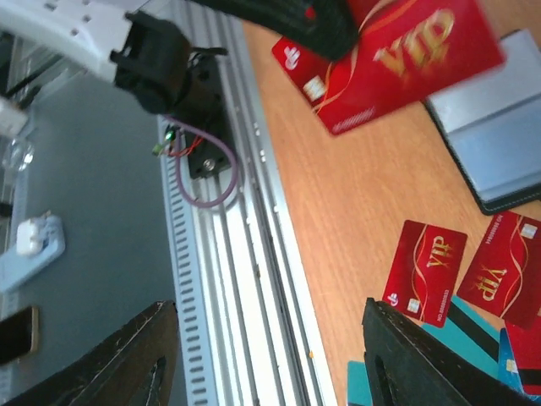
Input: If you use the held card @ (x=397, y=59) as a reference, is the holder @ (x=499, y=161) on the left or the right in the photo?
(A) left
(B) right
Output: (B)
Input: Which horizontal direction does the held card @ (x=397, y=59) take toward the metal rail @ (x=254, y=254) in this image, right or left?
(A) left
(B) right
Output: (A)
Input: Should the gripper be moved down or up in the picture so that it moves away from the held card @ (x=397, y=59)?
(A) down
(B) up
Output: (A)
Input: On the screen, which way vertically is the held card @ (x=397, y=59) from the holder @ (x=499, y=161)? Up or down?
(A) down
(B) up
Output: (B)
